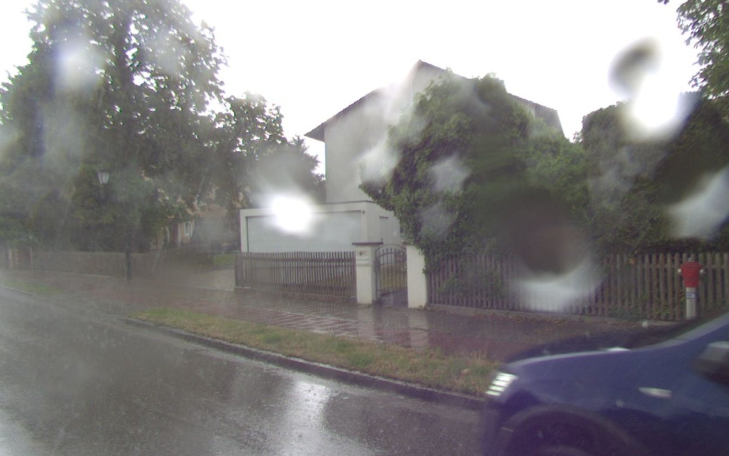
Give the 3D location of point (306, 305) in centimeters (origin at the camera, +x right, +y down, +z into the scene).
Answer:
(-138, 183, 1415)

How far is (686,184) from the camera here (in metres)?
7.90

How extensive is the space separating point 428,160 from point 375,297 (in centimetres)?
318

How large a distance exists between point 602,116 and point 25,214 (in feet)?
117

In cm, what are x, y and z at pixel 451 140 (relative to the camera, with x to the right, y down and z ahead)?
(164, -158, 1069)

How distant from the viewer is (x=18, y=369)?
7.88 meters

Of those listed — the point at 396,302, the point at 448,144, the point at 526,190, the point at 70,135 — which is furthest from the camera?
the point at 70,135

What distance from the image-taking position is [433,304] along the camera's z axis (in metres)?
11.2

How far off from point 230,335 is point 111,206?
21.7 m

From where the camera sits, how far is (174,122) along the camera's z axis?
31072 millimetres

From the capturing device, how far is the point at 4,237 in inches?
1742

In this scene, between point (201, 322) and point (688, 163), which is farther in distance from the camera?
point (201, 322)

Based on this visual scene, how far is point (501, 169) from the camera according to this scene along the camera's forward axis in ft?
35.5

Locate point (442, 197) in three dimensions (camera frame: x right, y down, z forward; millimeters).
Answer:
(1492, -567, 10861)

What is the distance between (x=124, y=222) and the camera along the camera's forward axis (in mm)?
27406

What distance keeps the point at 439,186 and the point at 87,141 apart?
21.0m

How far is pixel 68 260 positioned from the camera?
2991 cm

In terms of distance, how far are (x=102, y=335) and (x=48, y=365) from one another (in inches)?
121

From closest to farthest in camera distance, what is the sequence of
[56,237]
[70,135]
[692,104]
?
[692,104] < [70,135] < [56,237]

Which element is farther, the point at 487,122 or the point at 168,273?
the point at 168,273

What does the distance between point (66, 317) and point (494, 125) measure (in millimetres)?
11033

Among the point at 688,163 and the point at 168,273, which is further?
the point at 168,273

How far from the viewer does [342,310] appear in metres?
13.1
